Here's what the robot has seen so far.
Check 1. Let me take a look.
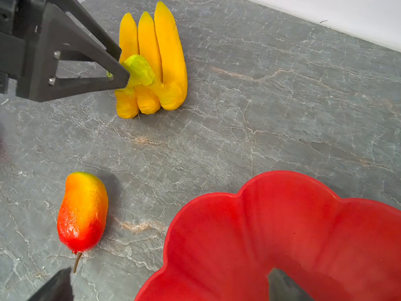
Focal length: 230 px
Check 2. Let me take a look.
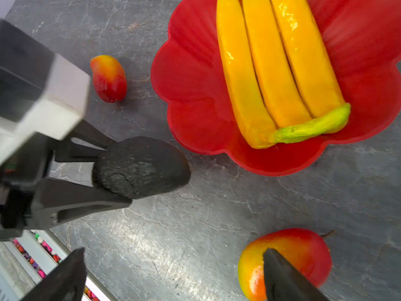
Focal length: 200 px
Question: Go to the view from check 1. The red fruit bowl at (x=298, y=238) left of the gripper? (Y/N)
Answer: N

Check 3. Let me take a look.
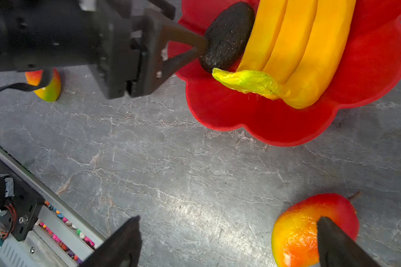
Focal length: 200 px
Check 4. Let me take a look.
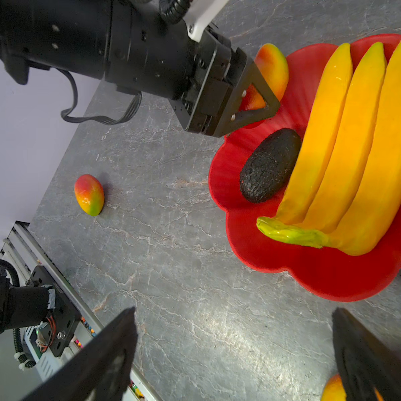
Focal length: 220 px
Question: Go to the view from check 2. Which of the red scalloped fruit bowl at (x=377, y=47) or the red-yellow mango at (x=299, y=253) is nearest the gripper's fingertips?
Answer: The red-yellow mango — that one's closer.

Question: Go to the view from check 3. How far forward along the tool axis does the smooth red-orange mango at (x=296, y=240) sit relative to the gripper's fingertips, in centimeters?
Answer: Approx. 4.8 centimetres.

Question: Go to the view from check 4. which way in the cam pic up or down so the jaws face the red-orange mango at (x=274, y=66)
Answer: Up, toward the red-orange mango at (x=274, y=66).

